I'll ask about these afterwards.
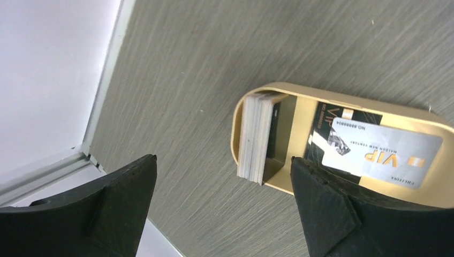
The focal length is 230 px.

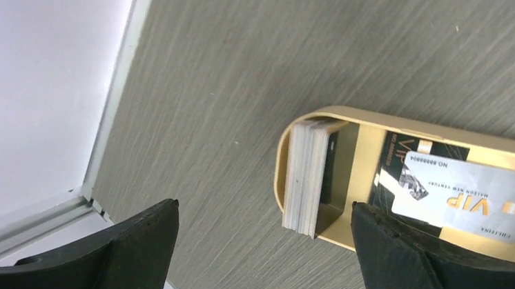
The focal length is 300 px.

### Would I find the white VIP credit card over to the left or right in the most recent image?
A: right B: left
A: right

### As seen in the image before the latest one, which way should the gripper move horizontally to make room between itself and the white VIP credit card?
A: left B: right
A: left

